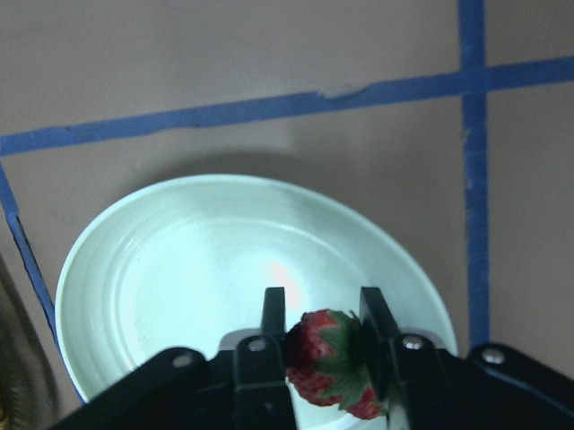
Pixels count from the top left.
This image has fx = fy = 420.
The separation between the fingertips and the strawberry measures 0.026 metres.
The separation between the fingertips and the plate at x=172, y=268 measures 0.092 metres.
